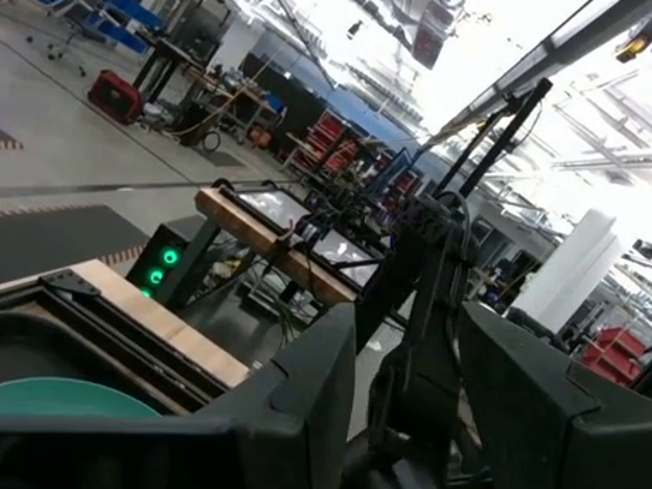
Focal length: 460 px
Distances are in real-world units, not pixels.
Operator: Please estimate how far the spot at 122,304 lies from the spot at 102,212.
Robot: 2.569 meters
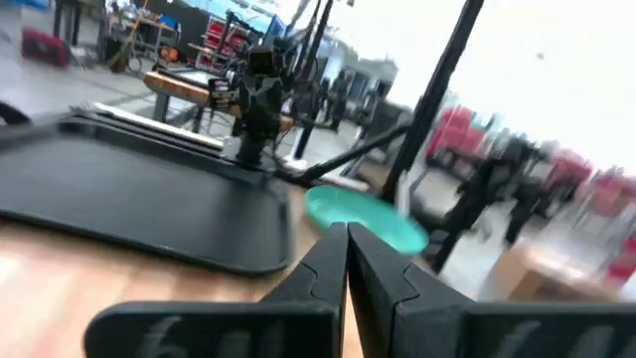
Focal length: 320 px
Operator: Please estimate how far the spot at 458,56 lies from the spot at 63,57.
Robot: 5.350 meters
